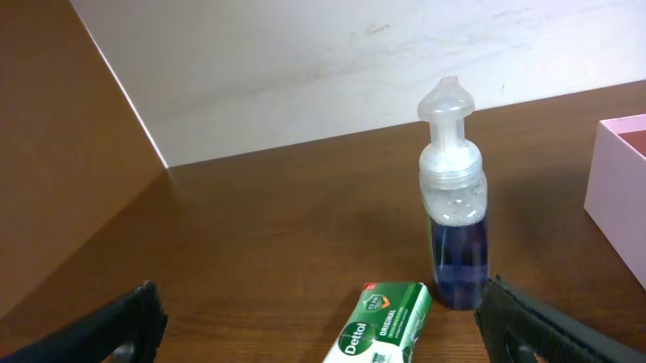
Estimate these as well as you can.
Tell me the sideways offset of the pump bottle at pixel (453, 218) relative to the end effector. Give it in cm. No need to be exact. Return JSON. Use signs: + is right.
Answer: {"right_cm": 9}
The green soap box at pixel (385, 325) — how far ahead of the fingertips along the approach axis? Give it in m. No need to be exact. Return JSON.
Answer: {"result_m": 0.09}
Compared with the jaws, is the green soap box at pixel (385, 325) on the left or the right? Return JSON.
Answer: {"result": "right"}
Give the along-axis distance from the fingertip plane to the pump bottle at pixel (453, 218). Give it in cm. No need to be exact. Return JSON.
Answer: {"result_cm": 11}
